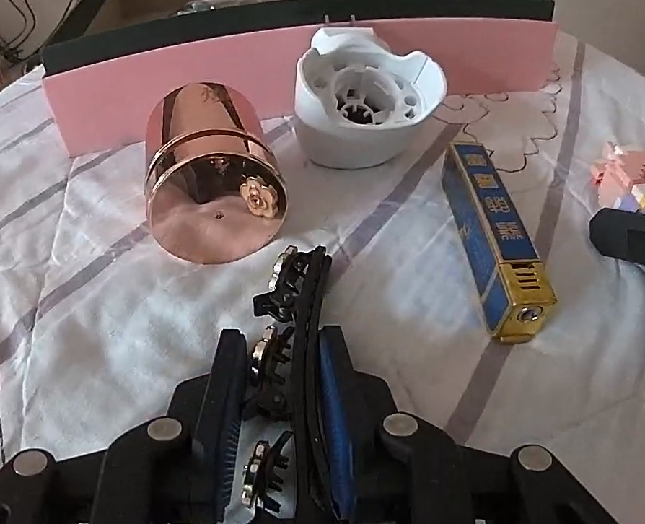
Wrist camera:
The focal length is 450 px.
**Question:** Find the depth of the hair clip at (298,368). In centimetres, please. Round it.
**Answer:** 11

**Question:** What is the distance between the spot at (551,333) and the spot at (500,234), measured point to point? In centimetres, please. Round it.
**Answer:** 3

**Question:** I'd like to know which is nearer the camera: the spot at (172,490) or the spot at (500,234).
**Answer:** spot at (172,490)

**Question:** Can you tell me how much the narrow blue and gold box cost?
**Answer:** No, I can't tell its price from what I see.

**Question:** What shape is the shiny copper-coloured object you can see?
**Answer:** It is a cylinder.

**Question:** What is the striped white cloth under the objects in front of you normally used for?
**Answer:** Covering a surface

